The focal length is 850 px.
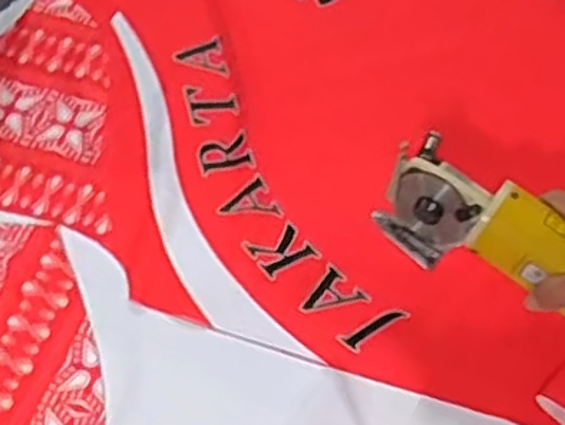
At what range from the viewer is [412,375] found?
26.09 inches

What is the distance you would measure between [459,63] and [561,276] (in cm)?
28.2

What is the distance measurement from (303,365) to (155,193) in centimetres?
20.7

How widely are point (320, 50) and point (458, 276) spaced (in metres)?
0.277

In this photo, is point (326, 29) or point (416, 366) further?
point (326, 29)

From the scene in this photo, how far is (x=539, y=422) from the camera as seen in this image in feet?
2.070

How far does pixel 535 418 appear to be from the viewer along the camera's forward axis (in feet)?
2.075

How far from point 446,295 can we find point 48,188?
36.3 centimetres

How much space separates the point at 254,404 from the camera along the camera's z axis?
0.672 meters

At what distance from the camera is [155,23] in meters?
0.857

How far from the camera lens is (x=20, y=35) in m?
0.862

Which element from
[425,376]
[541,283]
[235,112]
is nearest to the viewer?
[541,283]

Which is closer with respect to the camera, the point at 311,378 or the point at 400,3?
the point at 311,378

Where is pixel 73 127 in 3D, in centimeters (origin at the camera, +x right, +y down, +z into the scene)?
(-19.0, -7.8, 80.7)

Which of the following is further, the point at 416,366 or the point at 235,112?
the point at 235,112

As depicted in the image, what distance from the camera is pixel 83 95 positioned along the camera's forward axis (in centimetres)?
82.2

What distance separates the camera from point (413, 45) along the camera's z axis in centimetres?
81.8

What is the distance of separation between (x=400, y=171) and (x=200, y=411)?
0.801ft

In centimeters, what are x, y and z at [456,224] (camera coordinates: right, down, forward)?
(13.1, 0.9, 63.0)

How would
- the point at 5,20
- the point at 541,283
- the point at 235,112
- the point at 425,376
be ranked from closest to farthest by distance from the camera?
the point at 541,283 → the point at 425,376 → the point at 235,112 → the point at 5,20

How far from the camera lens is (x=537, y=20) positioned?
0.799 meters

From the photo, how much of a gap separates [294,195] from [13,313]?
25.1 cm

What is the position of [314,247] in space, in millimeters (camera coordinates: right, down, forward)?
(28, 30, 730)
